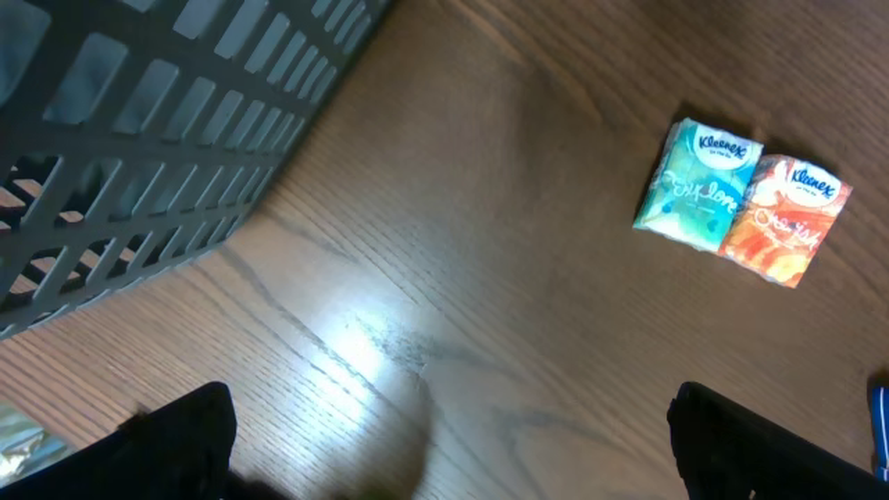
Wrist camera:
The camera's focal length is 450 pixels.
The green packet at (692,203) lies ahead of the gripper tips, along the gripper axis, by 0.198 metres.
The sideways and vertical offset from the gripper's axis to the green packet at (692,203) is 0.155 metres to the right and 0.026 metres down.
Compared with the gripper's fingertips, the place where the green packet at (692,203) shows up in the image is higher.
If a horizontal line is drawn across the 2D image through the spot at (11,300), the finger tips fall below it.
